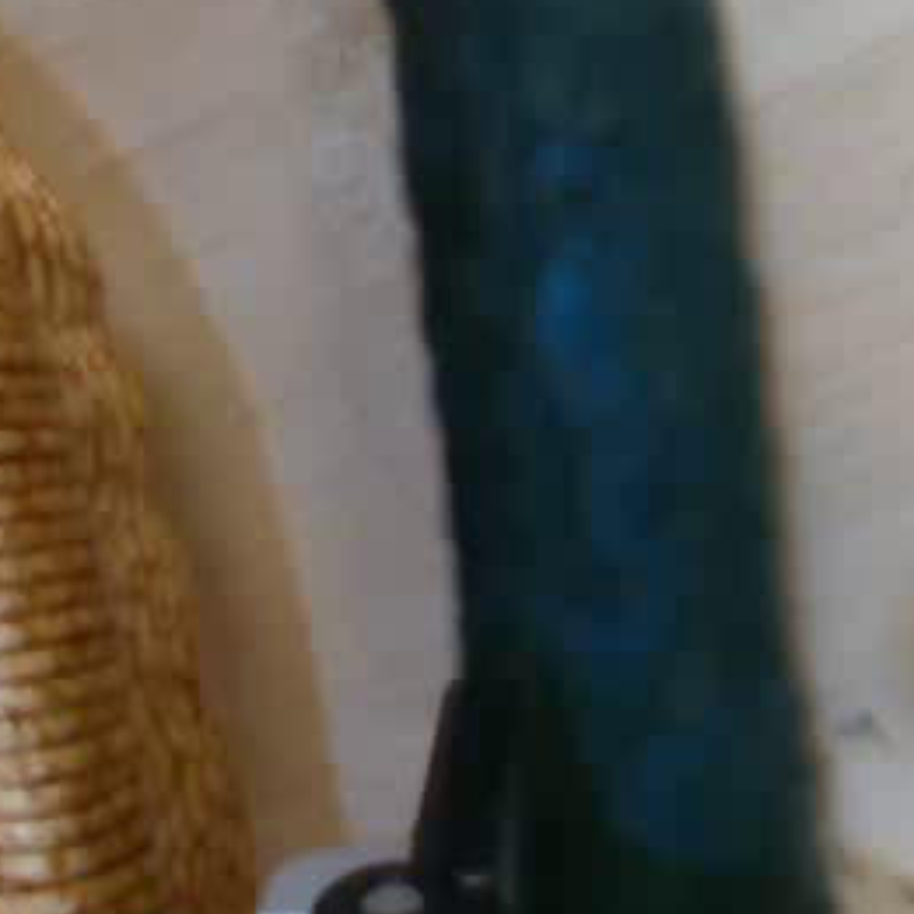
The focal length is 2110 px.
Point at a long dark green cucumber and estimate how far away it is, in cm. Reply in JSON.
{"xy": [572, 159], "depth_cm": 25.1}
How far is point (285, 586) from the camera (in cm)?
27.0
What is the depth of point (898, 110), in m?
0.239
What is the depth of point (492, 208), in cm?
25.6
